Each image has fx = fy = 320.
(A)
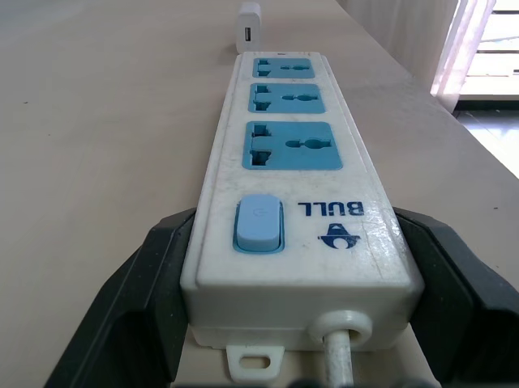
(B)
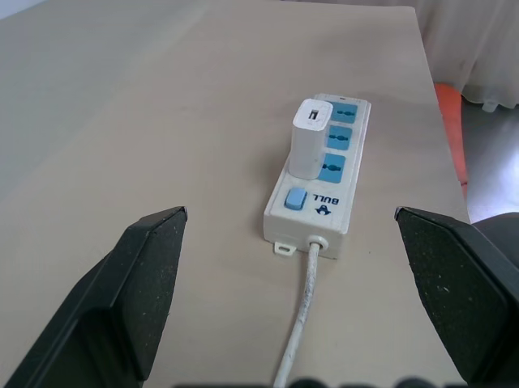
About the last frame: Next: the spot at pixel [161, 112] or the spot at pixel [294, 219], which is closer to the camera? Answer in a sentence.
From the camera's viewpoint, the closer of the spot at pixel [161, 112] and the spot at pixel [294, 219] is the spot at pixel [294, 219].
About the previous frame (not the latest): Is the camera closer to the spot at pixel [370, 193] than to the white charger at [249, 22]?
Yes.
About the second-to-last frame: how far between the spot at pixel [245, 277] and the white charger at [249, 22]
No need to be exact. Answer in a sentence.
Between the spot at pixel [245, 277] and the white charger at [249, 22], the distance is 0.26 meters.
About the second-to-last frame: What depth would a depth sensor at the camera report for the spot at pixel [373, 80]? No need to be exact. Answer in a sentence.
The depth at the spot at pixel [373, 80] is 0.25 meters.
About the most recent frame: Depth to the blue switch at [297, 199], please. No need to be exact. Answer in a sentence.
Along the camera's viewing axis, the blue switch at [297, 199] is 0.22 meters out.
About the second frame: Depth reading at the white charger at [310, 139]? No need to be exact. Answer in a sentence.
From where the picture was taken, the white charger at [310, 139] is about 0.22 meters away.
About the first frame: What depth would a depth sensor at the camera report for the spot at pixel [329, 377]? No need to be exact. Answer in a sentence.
The depth of the spot at pixel [329, 377] is 0.07 meters.
